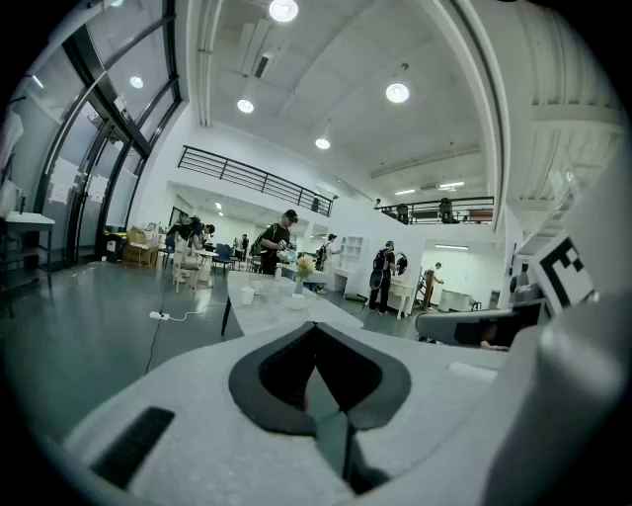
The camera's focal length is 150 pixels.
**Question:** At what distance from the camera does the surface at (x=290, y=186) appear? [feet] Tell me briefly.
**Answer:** Depth: 18.1ft.

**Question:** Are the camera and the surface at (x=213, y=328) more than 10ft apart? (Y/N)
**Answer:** N

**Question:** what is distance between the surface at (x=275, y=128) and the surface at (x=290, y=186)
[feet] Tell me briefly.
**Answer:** Somewhere around 7.4ft.

